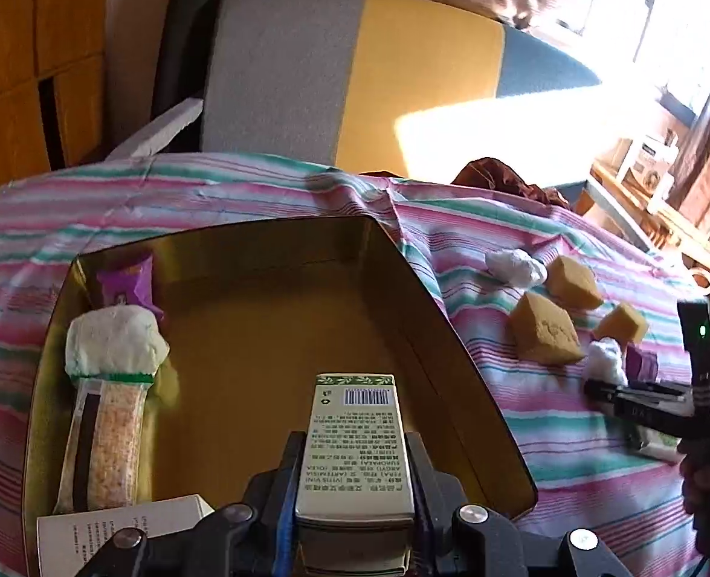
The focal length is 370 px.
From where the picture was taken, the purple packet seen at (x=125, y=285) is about 25.9 centimetres away.
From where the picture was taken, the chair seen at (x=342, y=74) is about 83.6 centimetres away.
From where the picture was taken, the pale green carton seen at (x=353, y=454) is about 9.6 centimetres away.
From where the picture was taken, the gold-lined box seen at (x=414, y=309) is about 28.6 centimetres away.
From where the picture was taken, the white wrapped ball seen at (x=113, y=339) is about 21.1 centimetres away.
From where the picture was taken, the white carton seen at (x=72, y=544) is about 10.1 centimetres away.
